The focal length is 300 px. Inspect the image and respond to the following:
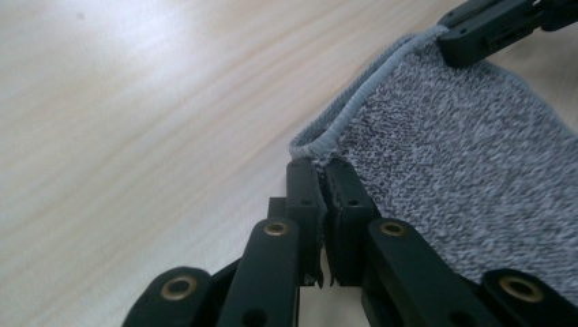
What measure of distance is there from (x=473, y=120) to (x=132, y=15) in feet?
0.694

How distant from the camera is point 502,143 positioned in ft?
0.472

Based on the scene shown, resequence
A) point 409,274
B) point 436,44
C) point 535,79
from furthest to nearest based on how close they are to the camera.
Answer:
point 535,79, point 436,44, point 409,274

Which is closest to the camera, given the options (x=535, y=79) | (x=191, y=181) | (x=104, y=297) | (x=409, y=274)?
(x=409, y=274)

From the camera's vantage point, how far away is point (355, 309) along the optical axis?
0.114 meters

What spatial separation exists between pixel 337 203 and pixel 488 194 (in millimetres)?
86

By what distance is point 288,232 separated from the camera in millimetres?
69

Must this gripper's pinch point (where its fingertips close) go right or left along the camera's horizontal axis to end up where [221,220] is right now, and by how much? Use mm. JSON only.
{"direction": "left", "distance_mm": 39}

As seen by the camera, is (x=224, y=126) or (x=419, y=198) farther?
(x=224, y=126)

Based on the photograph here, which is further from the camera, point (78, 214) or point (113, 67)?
point (113, 67)

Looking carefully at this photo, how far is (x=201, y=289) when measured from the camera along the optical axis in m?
0.059

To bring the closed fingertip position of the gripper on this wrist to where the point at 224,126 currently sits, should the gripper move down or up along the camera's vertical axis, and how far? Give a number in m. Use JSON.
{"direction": "up", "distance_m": 0.027}

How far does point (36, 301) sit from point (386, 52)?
20.2cm

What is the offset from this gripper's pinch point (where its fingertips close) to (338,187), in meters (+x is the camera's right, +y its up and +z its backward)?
(0.005, 0.001, 0.028)

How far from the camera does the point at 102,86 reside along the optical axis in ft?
0.523

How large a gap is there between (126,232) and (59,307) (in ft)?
0.108

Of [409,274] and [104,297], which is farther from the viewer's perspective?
[104,297]

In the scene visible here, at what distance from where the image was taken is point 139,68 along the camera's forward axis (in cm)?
16.7

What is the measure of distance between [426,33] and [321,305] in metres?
0.150

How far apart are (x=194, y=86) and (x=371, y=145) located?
101 mm

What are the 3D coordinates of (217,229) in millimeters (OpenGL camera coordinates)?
(-31, -28, -127)

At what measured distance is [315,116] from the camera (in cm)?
16.0

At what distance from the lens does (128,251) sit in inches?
4.72

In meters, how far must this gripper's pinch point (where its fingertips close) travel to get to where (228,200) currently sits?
0.043

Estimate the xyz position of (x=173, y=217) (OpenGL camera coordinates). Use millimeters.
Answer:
(-50, -23, -128)

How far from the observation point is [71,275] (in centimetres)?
11.4

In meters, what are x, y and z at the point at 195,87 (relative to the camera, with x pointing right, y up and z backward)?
(-0.052, 0.042, -0.164)
